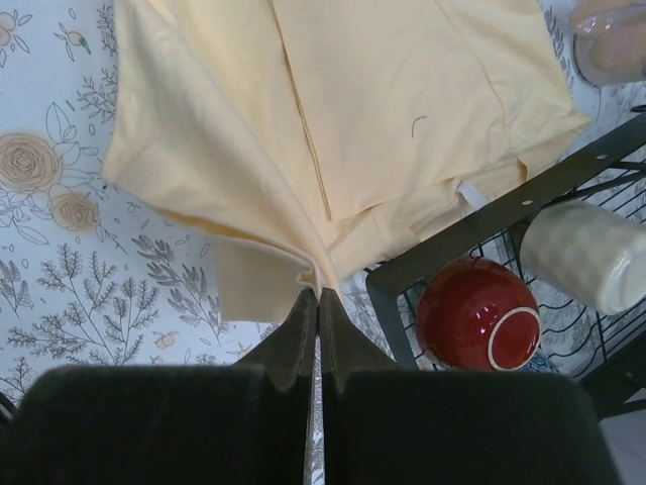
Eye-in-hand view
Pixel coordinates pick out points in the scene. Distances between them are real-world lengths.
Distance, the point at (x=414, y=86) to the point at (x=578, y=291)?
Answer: about 0.229 m
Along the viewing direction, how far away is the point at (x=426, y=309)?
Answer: about 0.359 m
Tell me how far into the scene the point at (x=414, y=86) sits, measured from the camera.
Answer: about 0.340 m
